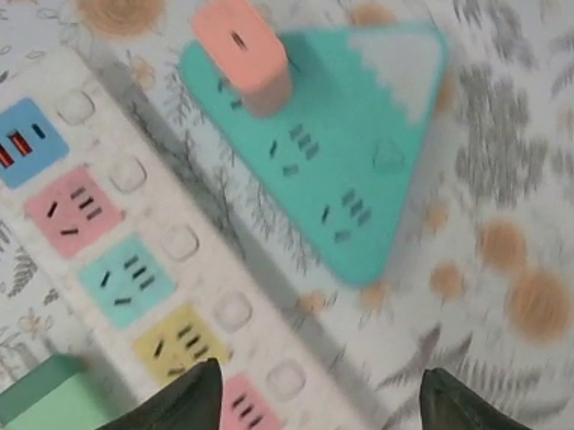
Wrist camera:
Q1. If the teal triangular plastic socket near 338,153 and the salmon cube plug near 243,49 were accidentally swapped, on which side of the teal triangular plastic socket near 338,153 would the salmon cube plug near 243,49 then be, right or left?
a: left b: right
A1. b: right

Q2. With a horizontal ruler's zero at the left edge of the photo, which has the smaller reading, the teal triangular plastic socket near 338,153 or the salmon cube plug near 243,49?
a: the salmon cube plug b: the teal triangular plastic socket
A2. a: the salmon cube plug

